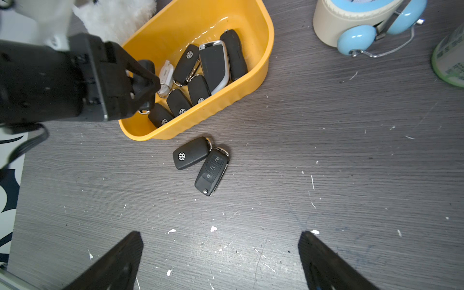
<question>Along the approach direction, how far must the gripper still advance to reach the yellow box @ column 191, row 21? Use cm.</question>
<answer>Something like 24.7 centimetres.</answer>
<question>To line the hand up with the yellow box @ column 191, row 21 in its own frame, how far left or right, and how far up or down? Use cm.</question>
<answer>To center the yellow box @ column 191, row 21 on the tool axis, the gripper moves 5.7 centimetres left and 13.7 centimetres up.</answer>
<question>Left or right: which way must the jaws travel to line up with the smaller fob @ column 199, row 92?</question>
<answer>I'd say left.</answer>
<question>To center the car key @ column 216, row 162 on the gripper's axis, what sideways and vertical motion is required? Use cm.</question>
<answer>To center the car key @ column 216, row 162 on the tool axis, the gripper moves 1.5 centimetres left and 4.1 centimetres down.</answer>
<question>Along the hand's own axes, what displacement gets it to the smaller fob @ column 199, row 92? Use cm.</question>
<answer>Move the gripper 4.5 centimetres left, 4.3 centimetres up and 20.5 centimetres forward.</answer>
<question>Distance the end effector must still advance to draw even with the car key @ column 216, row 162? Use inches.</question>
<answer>Still 5.6 inches.</answer>
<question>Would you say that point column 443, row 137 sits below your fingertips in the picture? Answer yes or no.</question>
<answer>No.</answer>
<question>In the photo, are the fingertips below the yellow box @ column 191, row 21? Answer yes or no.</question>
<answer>Yes.</answer>
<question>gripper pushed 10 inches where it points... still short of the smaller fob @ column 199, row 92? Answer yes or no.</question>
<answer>no</answer>
